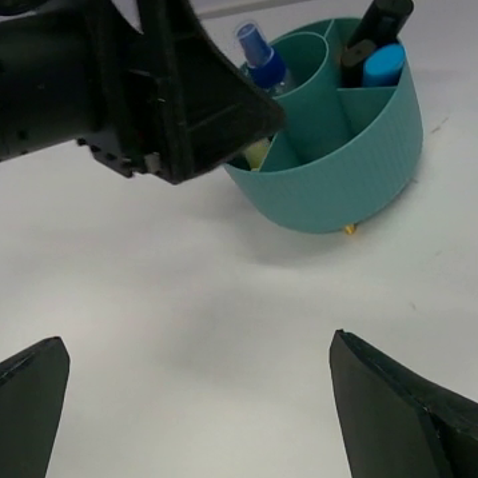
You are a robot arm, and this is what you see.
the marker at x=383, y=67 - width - 2 centimetres.
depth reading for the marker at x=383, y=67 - 32 centimetres.
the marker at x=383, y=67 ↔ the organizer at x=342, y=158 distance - 6 centimetres.
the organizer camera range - 33 centimetres.
